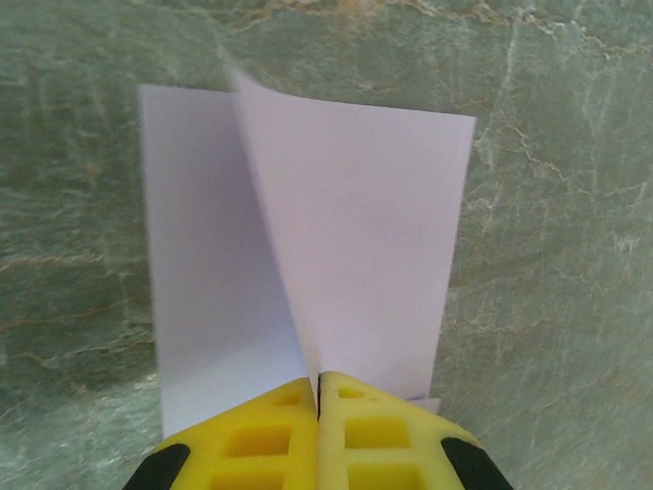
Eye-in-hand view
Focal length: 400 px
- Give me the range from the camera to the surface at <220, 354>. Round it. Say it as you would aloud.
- Ten centimetres.
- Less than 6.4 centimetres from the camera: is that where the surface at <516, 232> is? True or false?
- False.
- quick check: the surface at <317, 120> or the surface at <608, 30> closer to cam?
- The surface at <317, 120>.
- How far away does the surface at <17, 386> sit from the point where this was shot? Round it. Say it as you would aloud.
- Eight centimetres.
